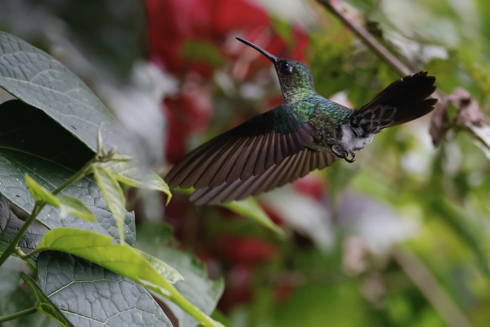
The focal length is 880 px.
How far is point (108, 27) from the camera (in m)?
0.40
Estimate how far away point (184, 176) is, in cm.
39.6
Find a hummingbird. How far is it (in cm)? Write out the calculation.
Location: (294, 135)
Edge pixels: (168, 185), (432, 82)
Span in the image = √((432 - 168)² + (185 - 82)²) = 283 px
Physical span ≈ 13.2 cm
Distance from the camera = focal length · physical span / span in the image = 880 · 13.2 / 283 = 41.0 cm
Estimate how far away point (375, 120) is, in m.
0.40
